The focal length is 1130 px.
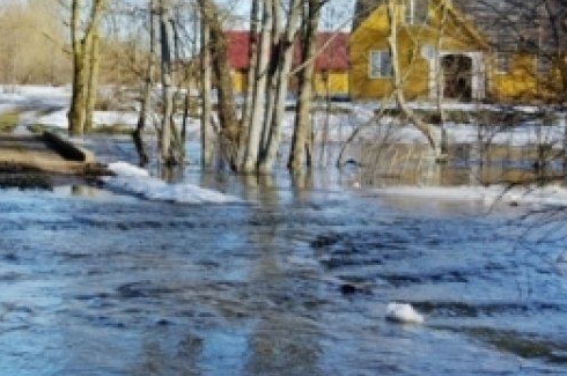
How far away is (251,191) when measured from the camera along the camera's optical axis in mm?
16030

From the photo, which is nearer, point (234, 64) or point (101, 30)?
point (101, 30)

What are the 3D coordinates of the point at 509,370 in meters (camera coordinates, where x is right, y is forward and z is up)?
(1.17, 6.21, -0.95)

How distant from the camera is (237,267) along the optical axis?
361 inches

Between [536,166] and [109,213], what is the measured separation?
20.8ft

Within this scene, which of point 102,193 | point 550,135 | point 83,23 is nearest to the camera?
point 550,135

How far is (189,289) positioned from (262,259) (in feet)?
5.49

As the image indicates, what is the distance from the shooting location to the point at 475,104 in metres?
10.3

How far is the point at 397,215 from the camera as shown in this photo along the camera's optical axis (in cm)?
1343

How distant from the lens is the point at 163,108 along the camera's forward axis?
21334mm

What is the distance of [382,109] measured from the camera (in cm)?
2329

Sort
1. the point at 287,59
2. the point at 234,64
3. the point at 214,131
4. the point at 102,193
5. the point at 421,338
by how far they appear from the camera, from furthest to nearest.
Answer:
1. the point at 234,64
2. the point at 214,131
3. the point at 287,59
4. the point at 102,193
5. the point at 421,338

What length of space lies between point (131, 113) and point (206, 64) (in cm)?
2208

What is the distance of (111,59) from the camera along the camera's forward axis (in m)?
37.9

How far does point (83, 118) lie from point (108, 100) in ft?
32.8

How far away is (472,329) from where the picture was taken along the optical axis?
720 centimetres

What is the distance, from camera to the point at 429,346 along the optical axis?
6.65 metres

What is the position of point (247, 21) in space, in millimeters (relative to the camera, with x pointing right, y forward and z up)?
(-687, 21505, 3185)

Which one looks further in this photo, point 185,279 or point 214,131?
point 214,131

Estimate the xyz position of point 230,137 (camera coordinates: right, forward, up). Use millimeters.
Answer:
(-984, 21153, 952)

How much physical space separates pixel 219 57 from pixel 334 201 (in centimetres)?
726

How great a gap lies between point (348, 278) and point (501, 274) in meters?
1.33

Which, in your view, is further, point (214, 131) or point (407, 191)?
point (214, 131)
